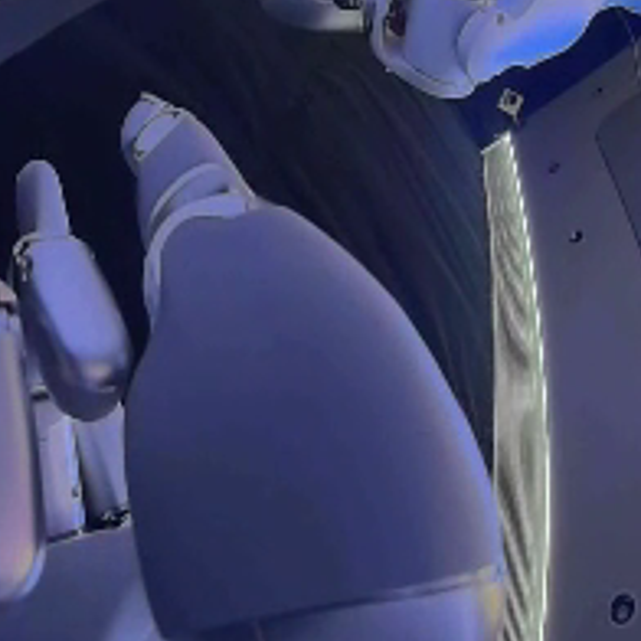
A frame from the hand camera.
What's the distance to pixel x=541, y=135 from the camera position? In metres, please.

2.694 metres.

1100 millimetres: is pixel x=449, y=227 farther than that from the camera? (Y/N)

Y.

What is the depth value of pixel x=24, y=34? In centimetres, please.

26.5 centimetres.

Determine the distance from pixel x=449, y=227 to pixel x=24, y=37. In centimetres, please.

200.2 centimetres.

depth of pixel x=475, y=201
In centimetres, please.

252.9 centimetres.

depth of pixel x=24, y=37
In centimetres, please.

27.0 centimetres.

